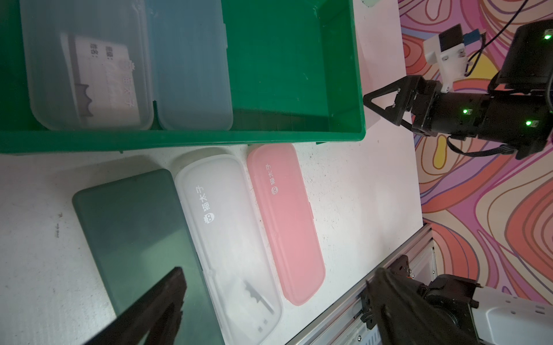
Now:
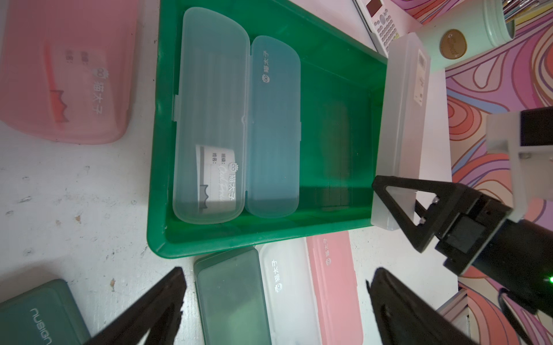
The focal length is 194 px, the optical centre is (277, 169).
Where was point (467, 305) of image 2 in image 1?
[432, 238]
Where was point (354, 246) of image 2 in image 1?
[309, 179]
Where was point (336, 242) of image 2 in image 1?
[283, 170]
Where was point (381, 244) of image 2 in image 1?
[341, 179]
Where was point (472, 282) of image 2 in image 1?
[435, 216]
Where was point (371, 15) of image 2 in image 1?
out of view
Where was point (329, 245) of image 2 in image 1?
[276, 174]
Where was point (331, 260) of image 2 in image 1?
[281, 190]
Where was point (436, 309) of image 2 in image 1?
[403, 243]
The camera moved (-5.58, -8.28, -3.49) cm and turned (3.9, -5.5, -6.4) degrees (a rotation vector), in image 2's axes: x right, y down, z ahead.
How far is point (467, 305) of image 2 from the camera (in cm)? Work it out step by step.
Match in image 1: (432, 238)
Lens distortion: small, but non-square pixels can throw off triangulation
Depth by eye ≈ 58.3 cm
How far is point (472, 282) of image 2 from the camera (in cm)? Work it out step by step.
Match in image 1: (435, 216)
Lens distortion: small, but non-square pixels can throw off triangulation
Depth by eye ≈ 57.5 cm
